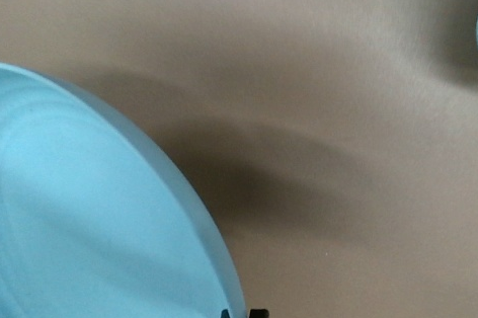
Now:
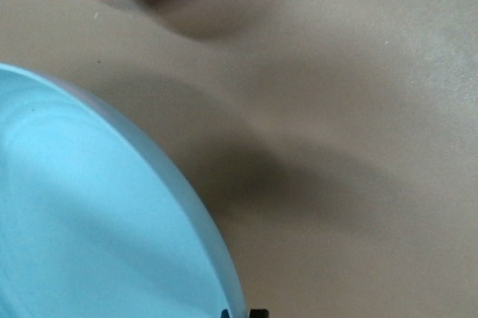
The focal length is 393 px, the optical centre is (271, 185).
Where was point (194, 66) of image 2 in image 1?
[52, 17]
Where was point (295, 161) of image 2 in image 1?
[166, 112]
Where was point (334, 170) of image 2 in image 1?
[206, 118]
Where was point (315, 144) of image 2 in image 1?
[183, 91]
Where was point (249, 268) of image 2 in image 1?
hidden
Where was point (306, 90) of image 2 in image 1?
[167, 35]
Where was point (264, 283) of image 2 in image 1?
hidden
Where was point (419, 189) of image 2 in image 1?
[291, 130]
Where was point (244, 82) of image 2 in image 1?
[105, 31]
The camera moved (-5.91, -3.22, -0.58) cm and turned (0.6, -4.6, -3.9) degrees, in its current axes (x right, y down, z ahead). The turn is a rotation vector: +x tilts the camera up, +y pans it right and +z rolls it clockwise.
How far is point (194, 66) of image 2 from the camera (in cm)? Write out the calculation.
Match in image 1: (52, 17)
Lens distortion: small
With the camera's turn undone = (52, 17) rotated by (-0.6, 4.6, 3.9) degrees = (104, 15)
Shift in x = 104 - 194 = -90 px
Pixels from centre = 104 - 271 = -167 px
Depth = (focal length * move right - pixels from centre * move ahead) / shift = (393 * (-5.91) - (-167) * (-0.58)) / (-90) = (-2322.63 - 96.86) / (-90) = -2419.49 / (-90) = 26.9 cm
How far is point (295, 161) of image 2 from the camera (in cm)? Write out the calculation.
Match in image 1: (166, 112)
Lens distortion: small
With the camera's turn undone = (166, 112) rotated by (-0.6, 4.6, 3.9) degrees = (204, 112)
Shift in x = 204 - 295 = -91 px
Pixels from centre = 204 - 271 = -67 px
Depth = (focal length * move right - pixels from centre * move ahead) / shift = (393 * (-5.91) - (-67) * (-0.58)) / (-91) = (-2322.63 - 38.86) / (-91) = -2361.49 / (-91) = 26.0 cm
